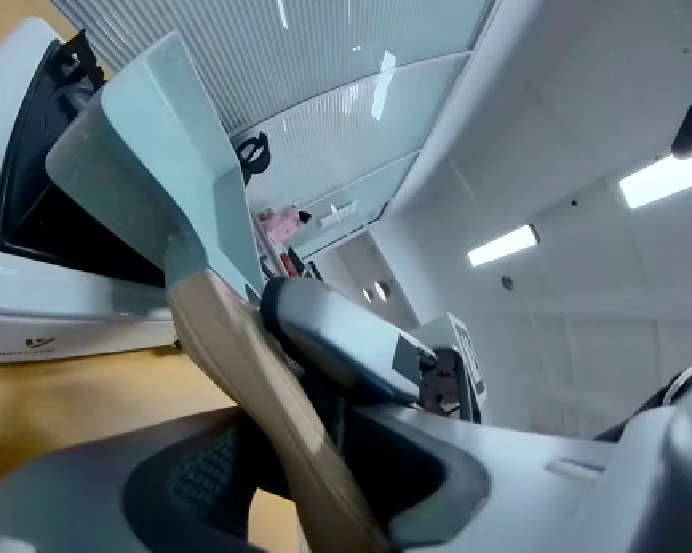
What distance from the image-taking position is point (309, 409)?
7.7cm

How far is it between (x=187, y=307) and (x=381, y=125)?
1.776 m

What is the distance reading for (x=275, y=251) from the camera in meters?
1.581

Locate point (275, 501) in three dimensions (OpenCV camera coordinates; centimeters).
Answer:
(-7.4, 26.5, 20.9)

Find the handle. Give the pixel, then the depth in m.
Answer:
[283,424], 0.071 m

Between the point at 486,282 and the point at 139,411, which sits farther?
the point at 486,282

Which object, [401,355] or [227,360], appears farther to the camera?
[401,355]

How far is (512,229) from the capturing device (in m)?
2.569

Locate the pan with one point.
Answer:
[163,154]

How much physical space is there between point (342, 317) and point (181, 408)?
19.3 centimetres

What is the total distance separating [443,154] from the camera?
248.7 cm

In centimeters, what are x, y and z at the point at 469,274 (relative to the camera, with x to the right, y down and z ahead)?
(184.1, -4.7, 348.2)

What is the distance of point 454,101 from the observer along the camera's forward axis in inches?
61.53

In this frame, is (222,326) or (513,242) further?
(513,242)

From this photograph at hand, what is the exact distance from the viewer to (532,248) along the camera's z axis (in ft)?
7.954

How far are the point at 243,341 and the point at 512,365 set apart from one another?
172.51 inches

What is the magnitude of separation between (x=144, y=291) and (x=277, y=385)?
0.318ft

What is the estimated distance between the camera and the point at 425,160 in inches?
96.27

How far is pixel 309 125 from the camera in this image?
115.5 centimetres
